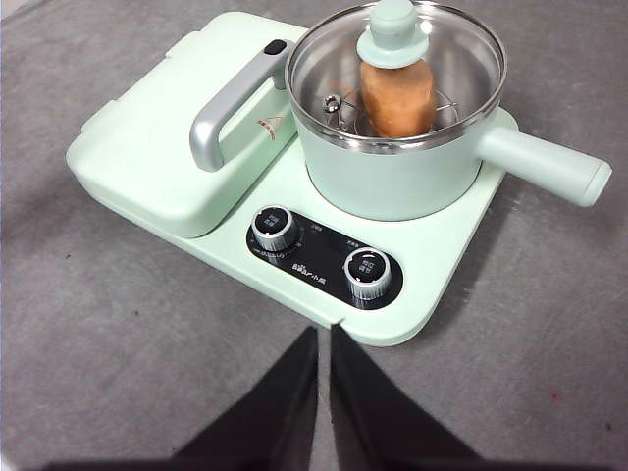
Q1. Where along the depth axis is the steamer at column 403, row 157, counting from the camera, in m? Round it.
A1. Its depth is about 0.29 metres.

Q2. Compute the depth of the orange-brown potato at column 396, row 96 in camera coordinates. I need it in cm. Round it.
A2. 32 centimetres.

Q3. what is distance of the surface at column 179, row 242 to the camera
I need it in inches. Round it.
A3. The depth is 15 inches.

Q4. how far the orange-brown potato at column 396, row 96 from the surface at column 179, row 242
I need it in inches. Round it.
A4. Best guess: 8 inches.

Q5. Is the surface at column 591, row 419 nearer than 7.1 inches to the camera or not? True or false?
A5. False

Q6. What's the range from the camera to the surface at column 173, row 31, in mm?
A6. Somewhere near 651 millimetres.

